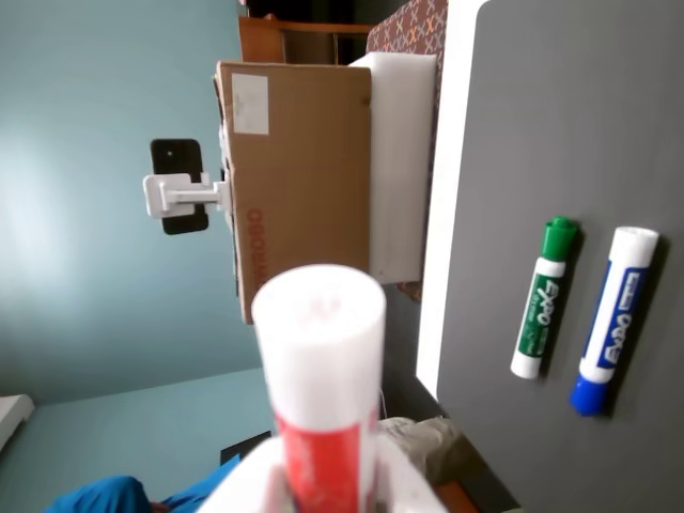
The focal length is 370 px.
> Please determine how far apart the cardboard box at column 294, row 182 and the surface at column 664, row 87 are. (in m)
~0.50 metres
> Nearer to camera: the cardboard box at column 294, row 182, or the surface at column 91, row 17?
the cardboard box at column 294, row 182
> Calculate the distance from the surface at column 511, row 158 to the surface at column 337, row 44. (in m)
~2.08 metres
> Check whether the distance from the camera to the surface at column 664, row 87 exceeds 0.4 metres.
no
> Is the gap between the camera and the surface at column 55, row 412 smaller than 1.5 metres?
no
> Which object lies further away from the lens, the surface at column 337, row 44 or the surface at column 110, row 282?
the surface at column 110, row 282
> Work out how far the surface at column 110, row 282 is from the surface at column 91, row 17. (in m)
~1.54 metres
